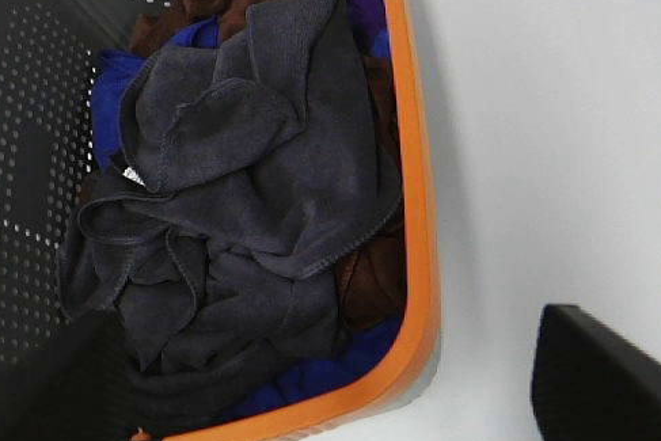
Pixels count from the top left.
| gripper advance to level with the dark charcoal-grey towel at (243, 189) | 27.9 centimeters |
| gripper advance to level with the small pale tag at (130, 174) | 29.8 centimeters |
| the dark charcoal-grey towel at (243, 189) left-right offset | 4.8 centimeters left |
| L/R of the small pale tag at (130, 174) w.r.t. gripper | left |
